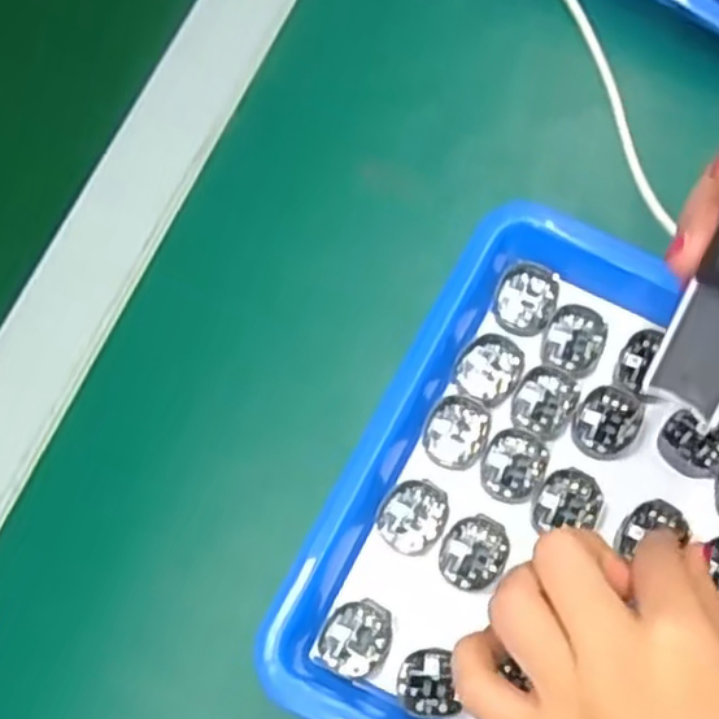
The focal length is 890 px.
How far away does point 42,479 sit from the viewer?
38.6 centimetres

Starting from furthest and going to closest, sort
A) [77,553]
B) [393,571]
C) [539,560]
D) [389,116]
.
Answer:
[389,116]
[77,553]
[393,571]
[539,560]

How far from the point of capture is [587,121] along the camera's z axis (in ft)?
1.350

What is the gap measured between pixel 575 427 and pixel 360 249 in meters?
0.120

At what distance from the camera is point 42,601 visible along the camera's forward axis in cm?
36.4

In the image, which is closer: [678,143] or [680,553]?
[680,553]

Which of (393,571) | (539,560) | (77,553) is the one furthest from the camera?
(77,553)

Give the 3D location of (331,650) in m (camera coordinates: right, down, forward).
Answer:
(-0.010, 0.107, 0.324)

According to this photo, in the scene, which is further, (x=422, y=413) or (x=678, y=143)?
(x=678, y=143)

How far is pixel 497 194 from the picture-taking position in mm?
400

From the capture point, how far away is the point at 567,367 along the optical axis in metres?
0.357

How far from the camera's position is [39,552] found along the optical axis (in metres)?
0.374

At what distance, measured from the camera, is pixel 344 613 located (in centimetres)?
33.0

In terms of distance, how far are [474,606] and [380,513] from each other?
5.0 cm

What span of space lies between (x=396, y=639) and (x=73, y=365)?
177 mm

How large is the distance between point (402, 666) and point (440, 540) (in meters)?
0.049

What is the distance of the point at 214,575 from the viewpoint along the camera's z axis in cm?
37.0

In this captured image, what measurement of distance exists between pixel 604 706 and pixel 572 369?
143 millimetres

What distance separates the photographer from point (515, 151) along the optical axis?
410mm

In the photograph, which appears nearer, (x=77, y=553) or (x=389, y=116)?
(x=77, y=553)

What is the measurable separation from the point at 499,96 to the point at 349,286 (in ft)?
0.390

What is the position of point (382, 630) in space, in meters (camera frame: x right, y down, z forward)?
(0.009, 0.101, 0.327)

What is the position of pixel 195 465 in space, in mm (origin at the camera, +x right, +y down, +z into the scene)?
(-69, 46, 390)
